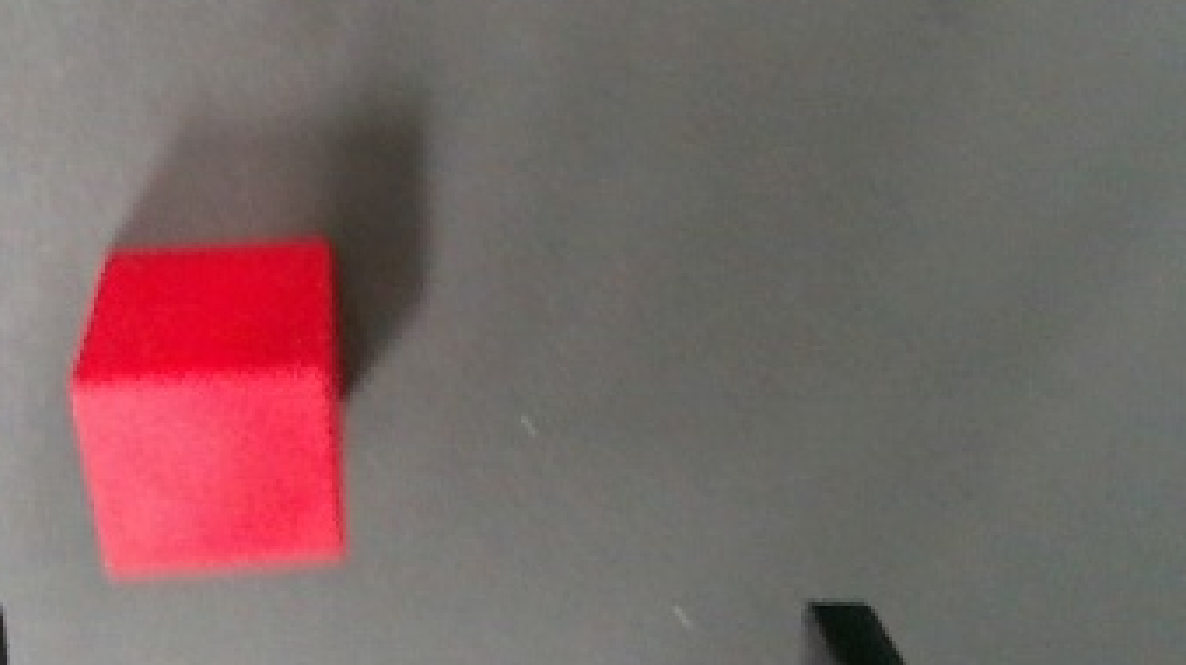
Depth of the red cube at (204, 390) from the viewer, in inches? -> 7.2 in.
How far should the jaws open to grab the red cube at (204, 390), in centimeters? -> 3.6 cm.
